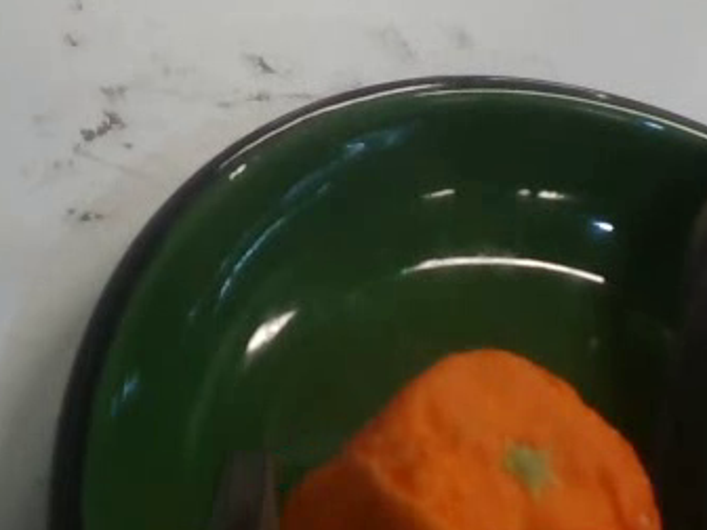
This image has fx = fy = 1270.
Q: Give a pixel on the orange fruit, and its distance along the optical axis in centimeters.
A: x=485, y=503, 20 centimetres
